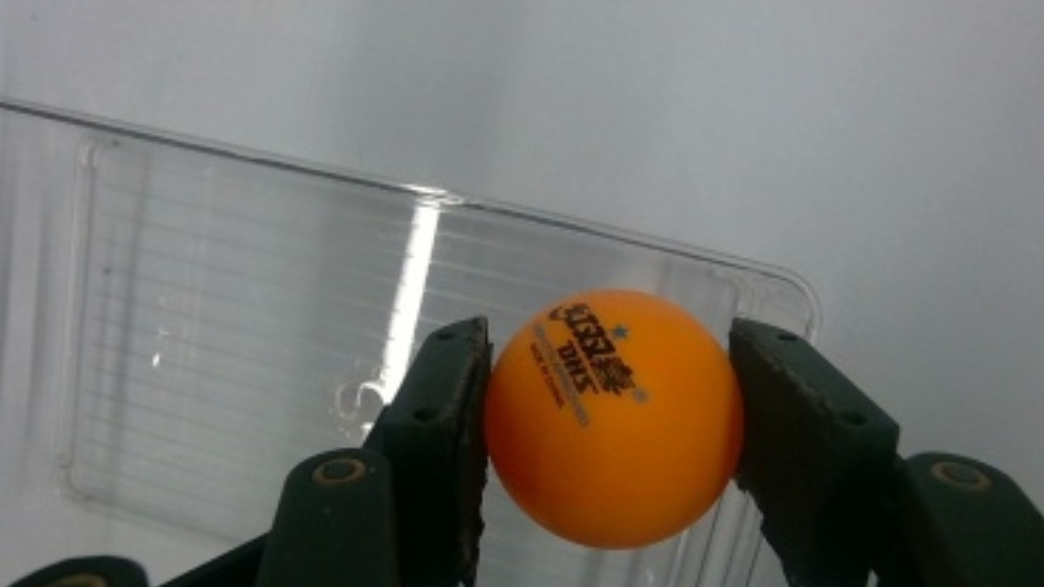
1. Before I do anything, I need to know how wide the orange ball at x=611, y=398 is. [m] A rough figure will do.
~0.03 m.
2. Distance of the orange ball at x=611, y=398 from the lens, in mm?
~74 mm.
